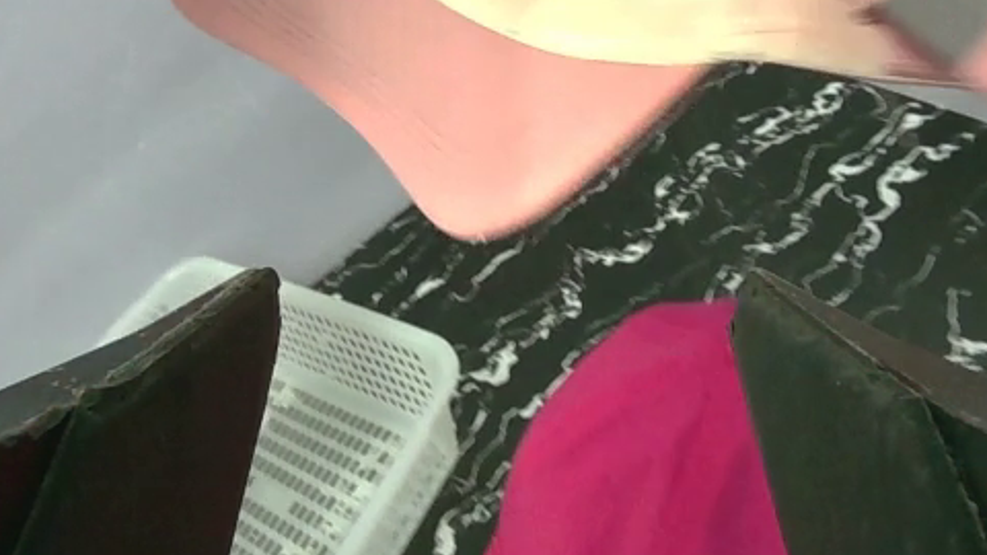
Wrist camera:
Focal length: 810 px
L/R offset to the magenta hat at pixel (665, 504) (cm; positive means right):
5.6
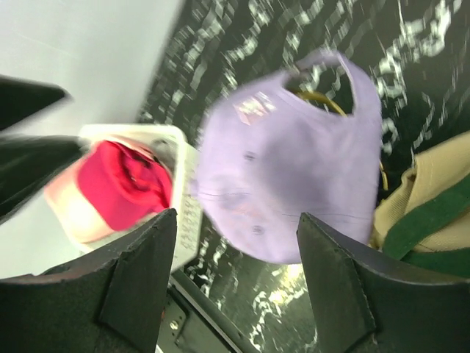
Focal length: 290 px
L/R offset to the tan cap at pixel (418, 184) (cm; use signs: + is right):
10.7
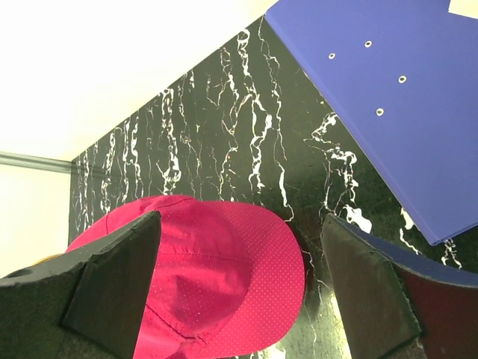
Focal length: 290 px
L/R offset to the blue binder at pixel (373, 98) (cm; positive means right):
12.4
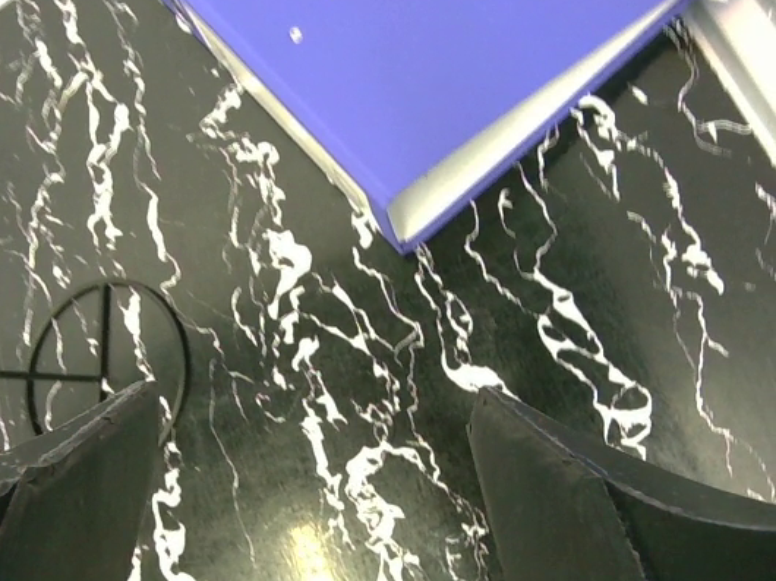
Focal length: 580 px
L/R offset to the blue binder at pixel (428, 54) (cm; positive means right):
6.0
